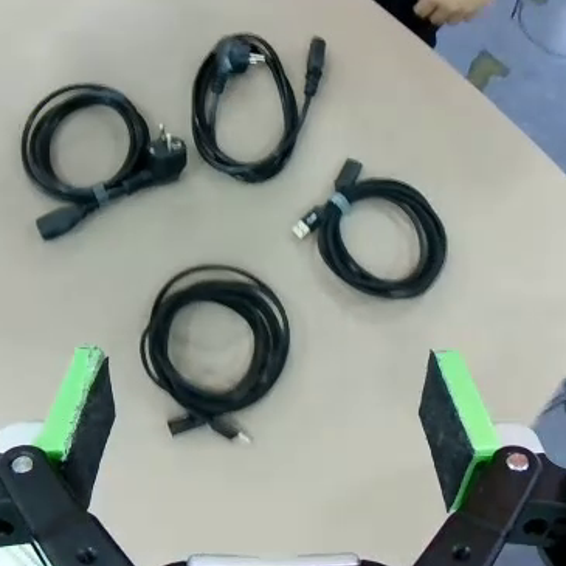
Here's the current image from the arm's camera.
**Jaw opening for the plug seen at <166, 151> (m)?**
0.035 metres

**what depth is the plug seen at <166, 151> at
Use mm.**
499 millimetres

